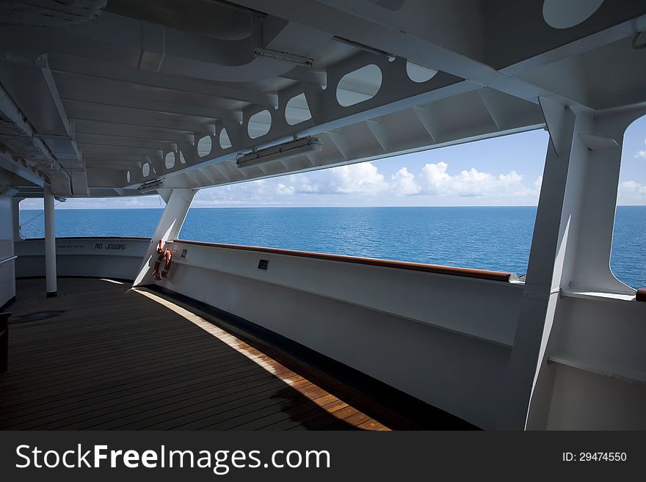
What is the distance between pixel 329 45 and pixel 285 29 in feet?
2.82

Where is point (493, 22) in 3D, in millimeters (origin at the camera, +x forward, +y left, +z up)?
(1753, -749, 960)

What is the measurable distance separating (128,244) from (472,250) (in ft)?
131

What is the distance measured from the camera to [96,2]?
1.21 m

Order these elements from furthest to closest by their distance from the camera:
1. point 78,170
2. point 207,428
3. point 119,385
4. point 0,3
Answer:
point 78,170, point 119,385, point 207,428, point 0,3

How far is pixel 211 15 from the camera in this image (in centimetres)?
237

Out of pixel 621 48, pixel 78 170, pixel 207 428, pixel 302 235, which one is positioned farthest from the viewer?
pixel 302 235

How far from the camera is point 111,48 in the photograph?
7.02 ft

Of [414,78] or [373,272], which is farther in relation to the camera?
[373,272]

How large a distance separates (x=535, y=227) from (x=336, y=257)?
210 centimetres

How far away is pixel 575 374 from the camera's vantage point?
7.93 feet

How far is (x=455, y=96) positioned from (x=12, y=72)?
2974 mm

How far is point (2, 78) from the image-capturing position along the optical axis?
232 cm

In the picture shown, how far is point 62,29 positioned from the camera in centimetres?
188

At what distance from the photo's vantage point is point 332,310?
13.8ft

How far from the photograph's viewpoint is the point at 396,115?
385 cm

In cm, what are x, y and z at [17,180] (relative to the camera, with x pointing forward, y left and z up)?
(902, 690, 136)

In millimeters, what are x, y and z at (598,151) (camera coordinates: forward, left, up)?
(2482, -1714, 557)

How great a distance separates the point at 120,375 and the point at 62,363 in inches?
31.2

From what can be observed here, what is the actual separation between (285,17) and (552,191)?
1.89 metres

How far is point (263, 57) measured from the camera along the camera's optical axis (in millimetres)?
2207

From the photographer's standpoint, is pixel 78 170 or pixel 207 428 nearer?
pixel 207 428

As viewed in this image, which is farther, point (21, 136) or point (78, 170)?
point (78, 170)
